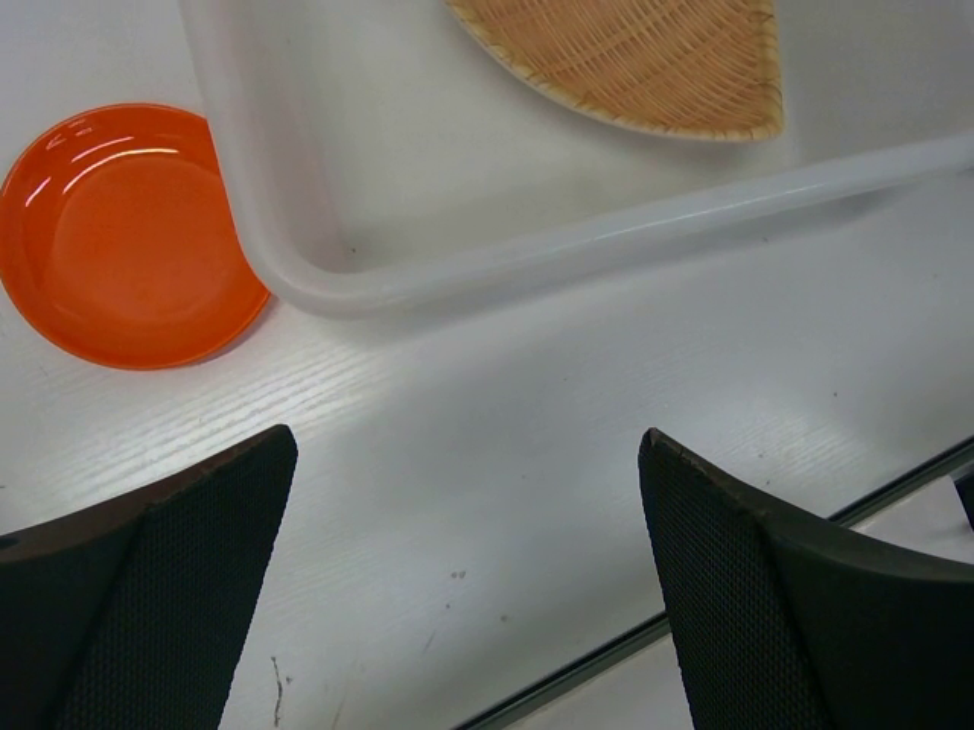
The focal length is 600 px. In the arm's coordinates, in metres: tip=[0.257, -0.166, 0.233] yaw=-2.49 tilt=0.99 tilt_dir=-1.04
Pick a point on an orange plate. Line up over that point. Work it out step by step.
Orange plate: at (124, 265)
Where the gripper would land: (412, 431)
Gap right in the image ≈ -0.166 m
Gap up in the image ≈ 0.092 m
Image right, in the arm's axes = (cos(yaw), sin(yaw)) = (cos(-2.49), sin(-2.49)) = (-0.795, -0.606)
Image up, in the arm's axes = (-sin(yaw), cos(yaw)) = (0.606, -0.795)
Move = gap right * image right + gap up * image up = -0.166 * (-0.795, -0.606) + 0.092 * (0.606, -0.795) = (0.188, 0.027) m
Goal = tip + move = (0.257, -0.166) + (0.188, 0.027) = (0.445, -0.139) m
Distance to move = sqrt(0.188^2 + 0.027^2) = 0.190 m
Lined up already (within 0.02 m)? 0.190 >= 0.02, so no
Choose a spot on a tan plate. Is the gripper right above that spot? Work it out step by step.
Tan plate: at (661, 67)
Where the gripper would land: (412, 431)
Gap right in the image ≈ 0.152 m
Gap up in the image ≈ 0.235 m
Image right, in the arm's axes = (cos(yaw), sin(yaw)) = (cos(-2.49), sin(-2.49)) = (-0.795, -0.606)
Image up, in the arm's axes = (-sin(yaw), cos(yaw)) = (0.606, -0.795)
Move = gap right * image right + gap up * image up = 0.152 * (-0.795, -0.606) + 0.235 * (0.606, -0.795) = (0.022, -0.279) m
Goal = tip + move = (0.257, -0.166) + (0.022, -0.279) = (0.279, -0.445) m
Distance to move = sqrt(0.022^2 + (-0.279)^2) = 0.280 m
Lined up (within 0.02 m)? 0.280 >= 0.02, so no
